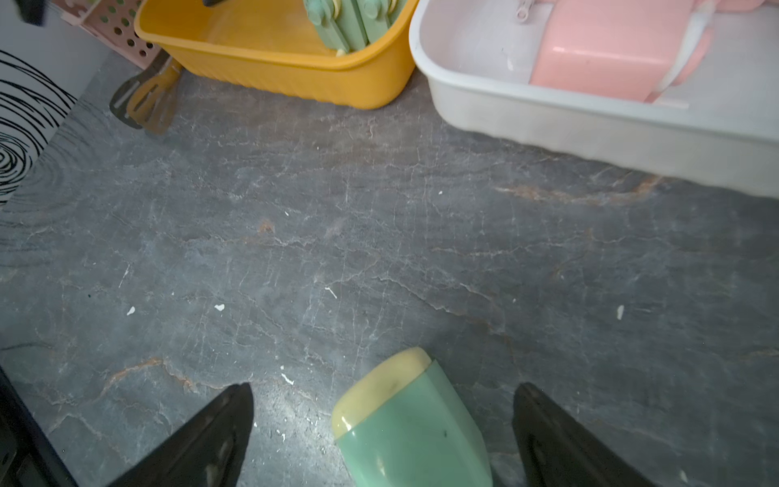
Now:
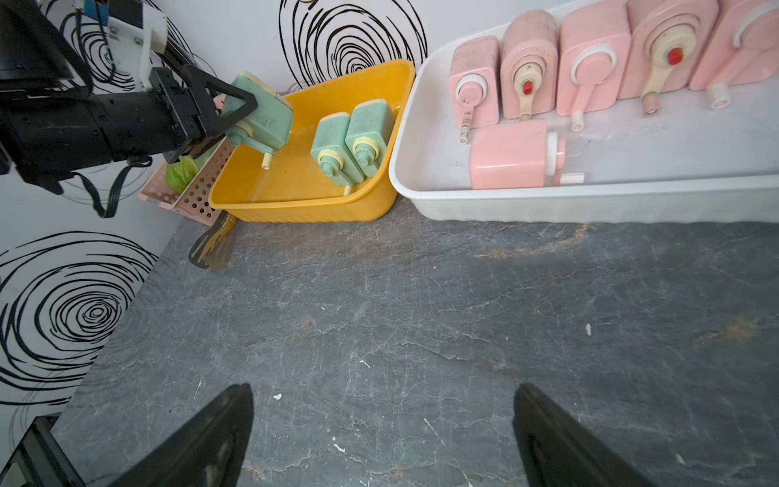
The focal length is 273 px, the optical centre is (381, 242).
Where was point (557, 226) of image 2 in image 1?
[618, 172]
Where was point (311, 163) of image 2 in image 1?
[294, 7]
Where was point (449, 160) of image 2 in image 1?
[492, 44]
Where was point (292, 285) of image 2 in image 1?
[250, 175]
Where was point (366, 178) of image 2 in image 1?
[370, 43]
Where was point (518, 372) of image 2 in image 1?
[518, 342]
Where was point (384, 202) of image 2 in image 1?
[389, 85]
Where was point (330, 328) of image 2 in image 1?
[293, 241]
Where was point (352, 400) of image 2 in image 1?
[309, 330]
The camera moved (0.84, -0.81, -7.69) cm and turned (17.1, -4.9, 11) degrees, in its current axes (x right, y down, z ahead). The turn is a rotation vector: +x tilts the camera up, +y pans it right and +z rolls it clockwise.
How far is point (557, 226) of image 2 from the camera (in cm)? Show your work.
Match in image 1: (618, 172)
Lens distortion: small
Without the rotation = (618, 172) rotated by (-17.1, 4.9, -11) degrees = (636, 206)
Parallax in x = 636 - 557 = 79 px
Pixels from centre = 636 - 381 = 255 px
Depth = (focal length × move right - pixels from centre × move ahead) / parallax = (273 × 0.84 - 255 × (-7.69)) / 79 = (229.32 - (-1960.95)) / 79 = 2190.27 / 79 = 27.7 cm
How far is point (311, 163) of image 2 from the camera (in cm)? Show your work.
Match in image 1: (294, 7)
Lens distortion: small, but non-square pixels can throw off triangulation
Depth ≈ 50.6 cm
